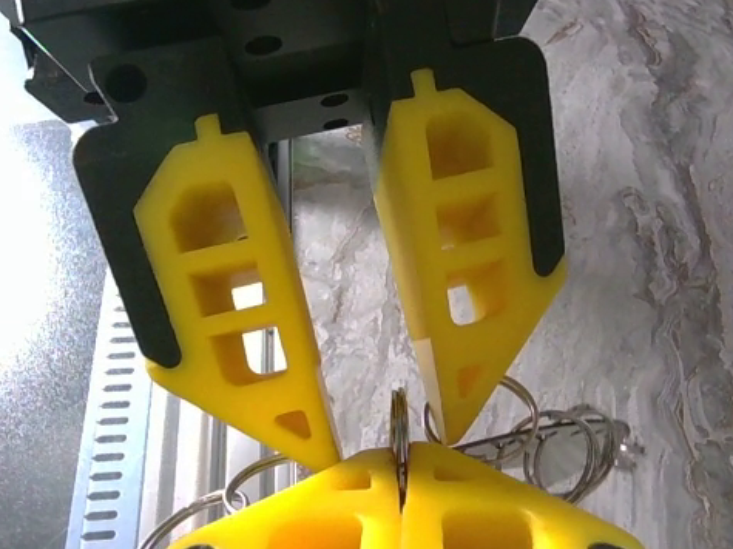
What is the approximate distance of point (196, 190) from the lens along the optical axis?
0.310 ft

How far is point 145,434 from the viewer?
387 millimetres

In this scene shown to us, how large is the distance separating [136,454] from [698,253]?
428mm

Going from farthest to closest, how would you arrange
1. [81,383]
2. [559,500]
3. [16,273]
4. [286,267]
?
[16,273]
[81,383]
[286,267]
[559,500]

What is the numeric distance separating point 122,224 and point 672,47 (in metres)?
0.61

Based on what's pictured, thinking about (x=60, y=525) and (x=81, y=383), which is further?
(x=81, y=383)

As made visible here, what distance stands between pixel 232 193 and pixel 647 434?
382 mm

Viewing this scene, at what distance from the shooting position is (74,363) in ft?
1.33

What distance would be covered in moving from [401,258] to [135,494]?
0.32m

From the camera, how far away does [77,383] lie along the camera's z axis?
1.315 feet

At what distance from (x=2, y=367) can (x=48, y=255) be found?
84mm

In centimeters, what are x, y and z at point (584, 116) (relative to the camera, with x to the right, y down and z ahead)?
(19.2, -14.0, 51.7)

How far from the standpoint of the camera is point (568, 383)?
0.41 meters

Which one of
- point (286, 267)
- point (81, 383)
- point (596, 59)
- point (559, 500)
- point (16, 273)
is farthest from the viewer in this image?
point (596, 59)

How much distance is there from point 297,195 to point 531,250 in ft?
1.25

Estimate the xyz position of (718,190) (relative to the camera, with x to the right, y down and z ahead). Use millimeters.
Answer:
(294, -70, 486)

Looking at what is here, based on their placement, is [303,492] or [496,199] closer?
[303,492]

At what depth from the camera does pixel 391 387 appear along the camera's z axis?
403 mm

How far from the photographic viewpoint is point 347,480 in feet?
0.27

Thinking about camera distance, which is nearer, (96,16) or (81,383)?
(96,16)

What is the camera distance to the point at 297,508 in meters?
0.07

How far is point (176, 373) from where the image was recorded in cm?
9.9

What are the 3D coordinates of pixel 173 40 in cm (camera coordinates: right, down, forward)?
(-3.1, -3.8, 9.8)
